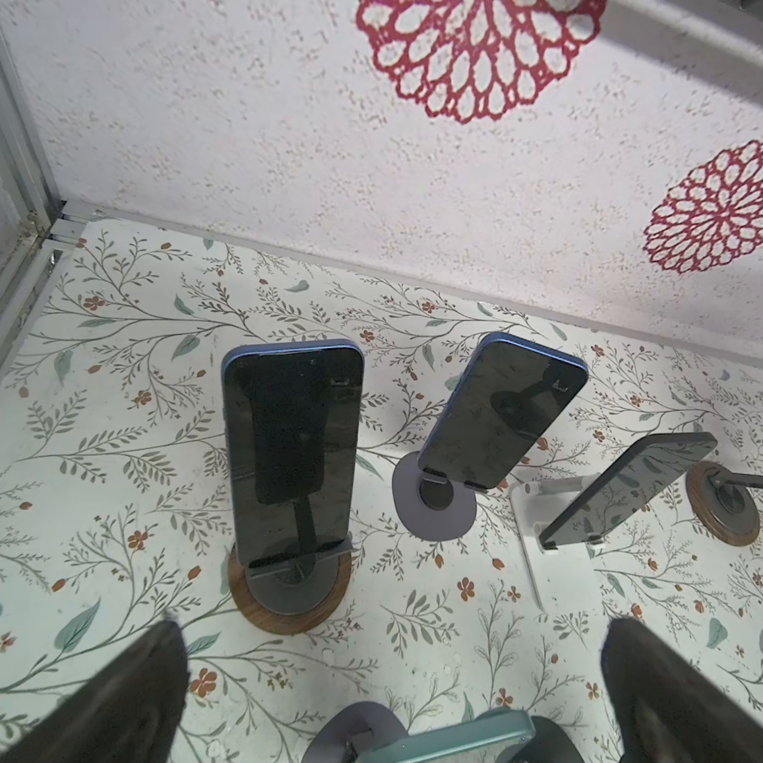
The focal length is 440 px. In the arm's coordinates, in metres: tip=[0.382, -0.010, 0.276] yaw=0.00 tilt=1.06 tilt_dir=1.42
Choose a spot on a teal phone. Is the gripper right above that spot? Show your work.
Teal phone: at (442, 760)
Going straight down, the gripper lands at: (296, 684)
Error right in the picture ≈ 0.040 m
Error up in the picture ≈ -0.026 m
Picture right, in the arm's axes = (cos(yaw), sin(yaw)) = (cos(0.00), sin(0.00)) = (1.000, 0.000)
Picture up, in the arm's axes = (-sin(yaw), cos(yaw)) = (0.000, 1.000)
Move = error right × picture right + error up × picture up = 0.040 × (1.000, 0.000) + (-0.026) × (0.000, 1.000) = (0.040, -0.026) m
Goal = tip + move = (0.382, -0.010) + (0.040, -0.026) = (0.422, -0.036) m
Length of the move = √(0.040² + (-0.026)²) = 0.048 m
Lined up (within 0.02 m)? 0.048 ≥ 0.02, so no
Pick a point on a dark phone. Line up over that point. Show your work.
Dark phone: at (657, 459)
Going straight down, the gripper lands at: (296, 684)
Error right in the picture ≈ 0.216 m
Error up in the picture ≈ 0.118 m
Picture right, in the arm's axes = (cos(yaw), sin(yaw)) = (cos(0.00), sin(0.00)) = (1.000, 0.000)
Picture up, in the arm's axes = (-sin(yaw), cos(yaw)) = (0.000, 1.000)
Move = error right × picture right + error up × picture up = 0.216 × (1.000, 0.000) + 0.118 × (0.000, 1.000) = (0.216, 0.118) m
Goal = tip + move = (0.382, -0.010) + (0.216, 0.118) = (0.598, 0.108) m
Length of the move = √(0.216² + 0.118²) = 0.246 m
Lined up to begin with (within 0.02 m)? 0.246 ≥ 0.02, so no
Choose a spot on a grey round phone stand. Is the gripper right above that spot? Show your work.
Grey round phone stand: at (437, 518)
Going straight down, the gripper lands at: (296, 684)
Error right in the picture ≈ 0.111 m
Error up in the picture ≈ 0.121 m
Picture right, in the arm's axes = (cos(yaw), sin(yaw)) = (cos(0.00), sin(0.00)) = (1.000, 0.000)
Picture up, in the arm's axes = (-sin(yaw), cos(yaw)) = (0.000, 1.000)
Move = error right × picture right + error up × picture up = 0.111 × (1.000, 0.000) + 0.121 × (0.000, 1.000) = (0.111, 0.121) m
Goal = tip + move = (0.382, -0.010) + (0.111, 0.121) = (0.493, 0.111) m
Length of the move = √(0.111² + 0.121²) = 0.164 m
Lined up (within 0.02 m)? 0.164 ≥ 0.02, so no
